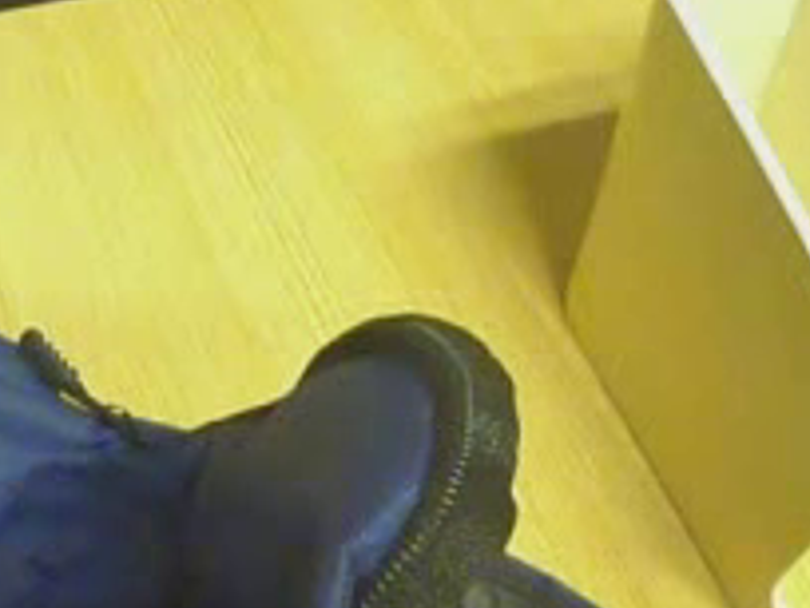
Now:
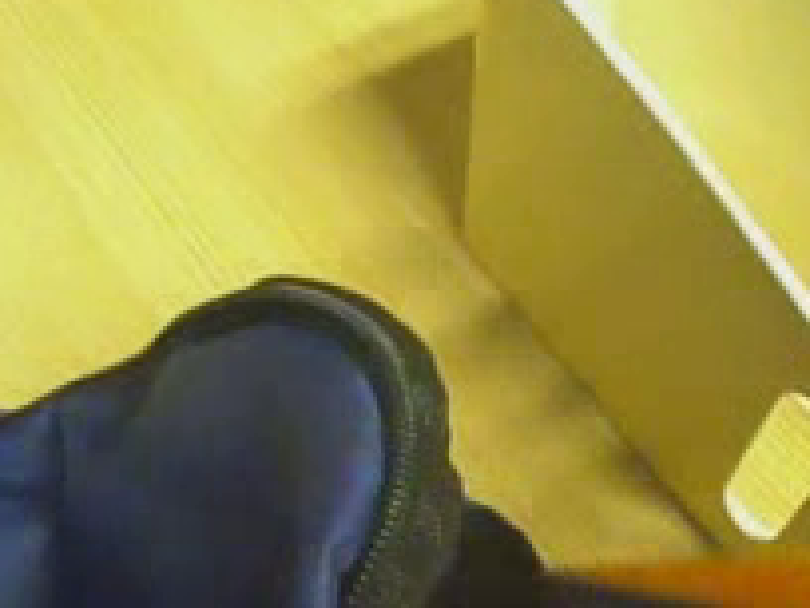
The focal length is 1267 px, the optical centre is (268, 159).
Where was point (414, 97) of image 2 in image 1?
[541, 164]
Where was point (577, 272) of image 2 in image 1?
[673, 355]
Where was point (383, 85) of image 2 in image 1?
[510, 148]
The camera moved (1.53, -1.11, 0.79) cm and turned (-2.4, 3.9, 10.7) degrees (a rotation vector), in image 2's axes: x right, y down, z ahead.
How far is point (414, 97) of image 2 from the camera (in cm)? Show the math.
In image 1: (541, 164)
Lens distortion: too large to triangulate
Estimated depth ≈ 57.0 cm
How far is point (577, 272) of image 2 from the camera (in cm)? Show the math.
In image 1: (673, 355)
Lens distortion: too large to triangulate
Estimated depth ≈ 43.4 cm
